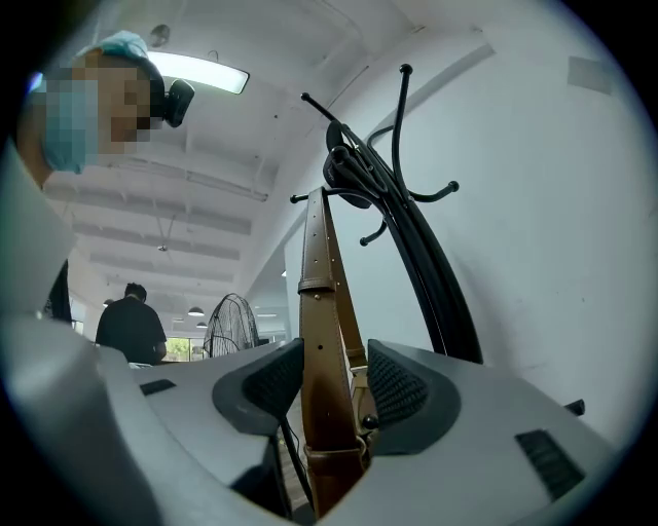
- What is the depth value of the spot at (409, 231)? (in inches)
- 8.0 inches
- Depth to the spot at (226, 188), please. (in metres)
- 1.988 metres
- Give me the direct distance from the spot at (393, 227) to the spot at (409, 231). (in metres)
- 0.033 metres
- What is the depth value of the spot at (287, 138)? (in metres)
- 1.677 metres
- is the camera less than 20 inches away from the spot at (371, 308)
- No
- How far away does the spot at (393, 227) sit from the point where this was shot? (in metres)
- 0.231 metres
